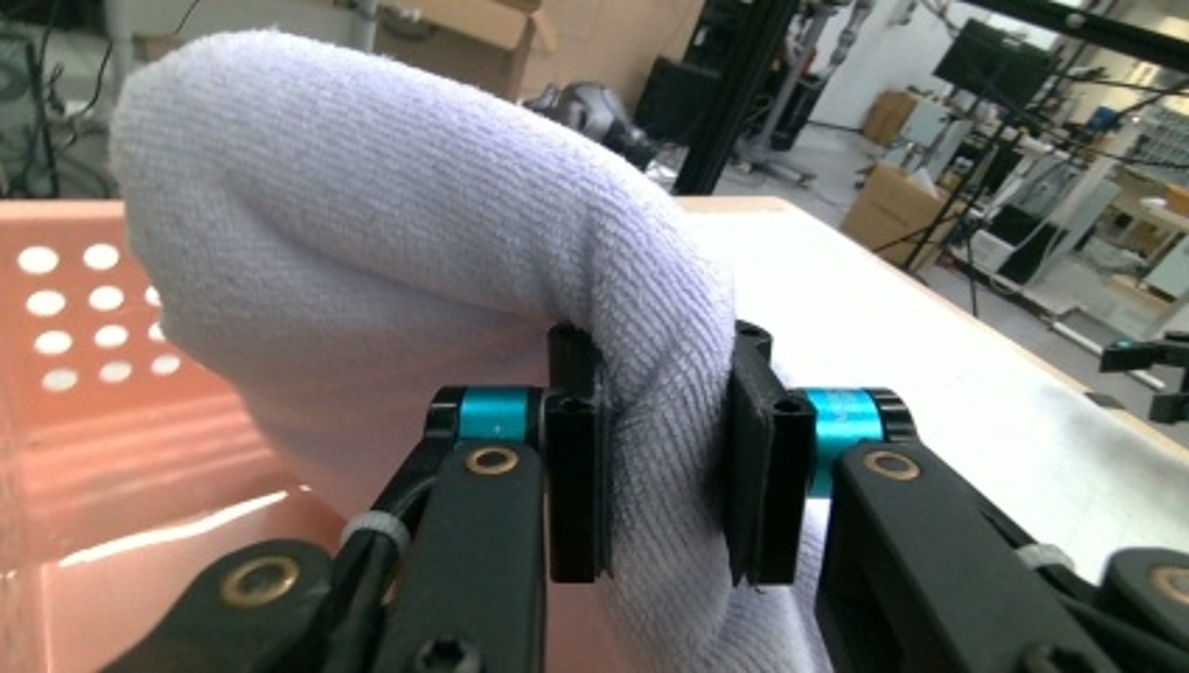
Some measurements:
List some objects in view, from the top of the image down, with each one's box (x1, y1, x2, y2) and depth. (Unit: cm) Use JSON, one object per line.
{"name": "cardboard box", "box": [522, 0, 704, 109], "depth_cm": 314.0}
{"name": "black monitor", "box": [934, 20, 1057, 109], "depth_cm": 301.9}
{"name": "black monitor", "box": [634, 56, 718, 146], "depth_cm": 308.6}
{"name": "cardboard box", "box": [861, 90, 917, 146], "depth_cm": 459.7}
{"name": "cardboard box", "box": [841, 163, 953, 269], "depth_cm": 296.7}
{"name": "pink plastic basket", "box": [0, 202, 342, 670], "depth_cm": 21.6}
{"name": "black monitor", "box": [987, 205, 1066, 286], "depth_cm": 310.9}
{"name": "cardboard box", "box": [1122, 222, 1169, 258], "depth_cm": 398.4}

